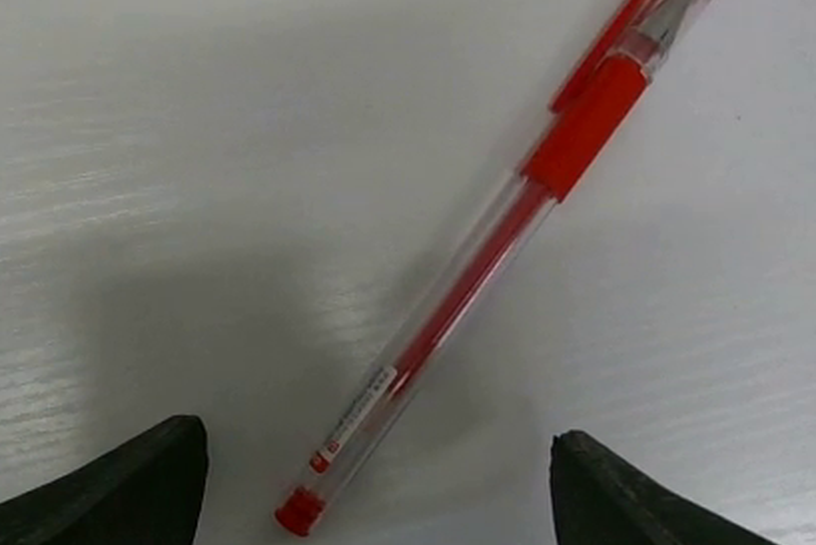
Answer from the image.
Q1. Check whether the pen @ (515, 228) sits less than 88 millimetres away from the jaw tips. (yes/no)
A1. Yes.

